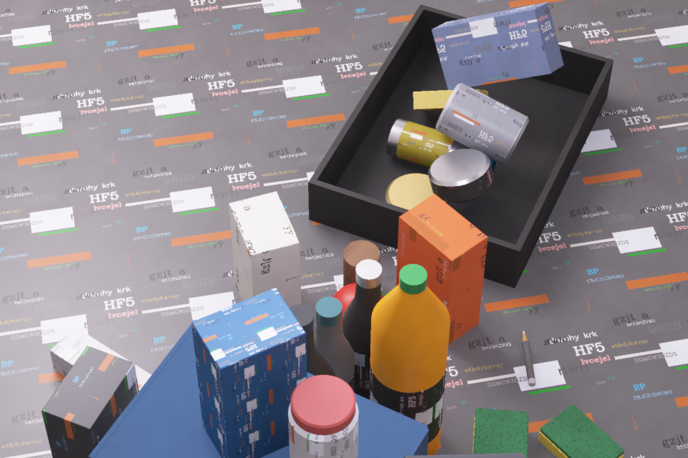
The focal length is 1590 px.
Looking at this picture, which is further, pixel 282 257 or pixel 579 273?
pixel 579 273

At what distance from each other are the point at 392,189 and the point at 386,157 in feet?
0.334

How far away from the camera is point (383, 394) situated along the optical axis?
182.6cm

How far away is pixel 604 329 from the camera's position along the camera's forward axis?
81.21 inches

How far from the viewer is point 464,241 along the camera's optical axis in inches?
76.15

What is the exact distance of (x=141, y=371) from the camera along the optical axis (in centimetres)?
196.8

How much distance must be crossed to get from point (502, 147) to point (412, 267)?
1.566ft

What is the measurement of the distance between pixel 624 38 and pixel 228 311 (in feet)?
3.778

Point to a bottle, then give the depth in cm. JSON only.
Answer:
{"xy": [411, 352], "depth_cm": 174.8}

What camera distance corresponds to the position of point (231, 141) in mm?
2288

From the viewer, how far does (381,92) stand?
2296 mm

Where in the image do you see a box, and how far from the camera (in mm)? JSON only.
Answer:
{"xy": [446, 258], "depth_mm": 1923}

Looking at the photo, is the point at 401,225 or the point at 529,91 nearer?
the point at 401,225

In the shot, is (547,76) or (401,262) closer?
(401,262)

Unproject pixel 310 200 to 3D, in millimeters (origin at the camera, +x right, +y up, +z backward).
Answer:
(-45, 39, -2156)

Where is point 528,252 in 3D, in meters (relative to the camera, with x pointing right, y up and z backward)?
(0.246, -0.032, -2.122)

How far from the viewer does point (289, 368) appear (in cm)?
150.1

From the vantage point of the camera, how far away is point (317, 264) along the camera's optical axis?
7.004 feet

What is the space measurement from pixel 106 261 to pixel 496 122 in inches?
21.92
